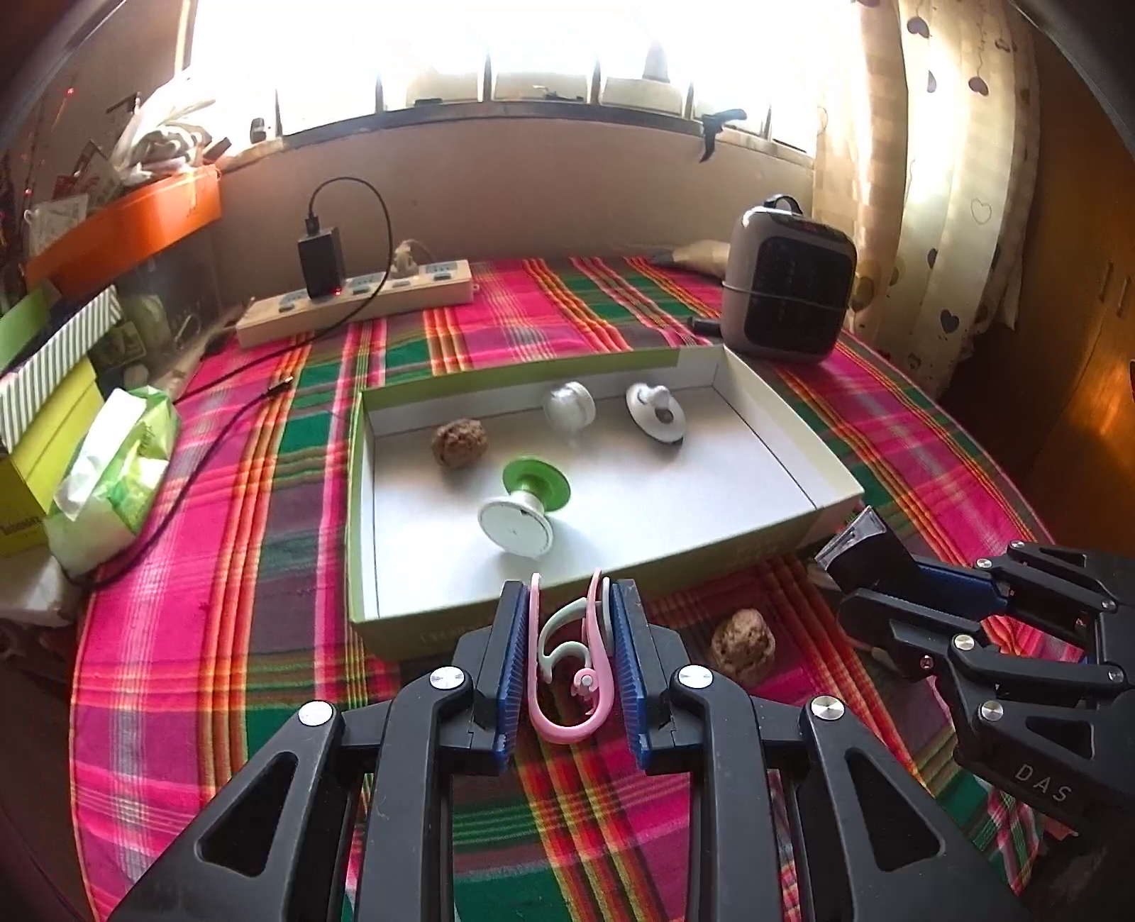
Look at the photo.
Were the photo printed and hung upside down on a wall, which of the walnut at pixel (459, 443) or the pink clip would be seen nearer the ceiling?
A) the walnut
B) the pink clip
B
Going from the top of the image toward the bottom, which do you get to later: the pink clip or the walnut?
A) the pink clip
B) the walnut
A
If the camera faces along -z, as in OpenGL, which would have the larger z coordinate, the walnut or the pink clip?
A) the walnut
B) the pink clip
B
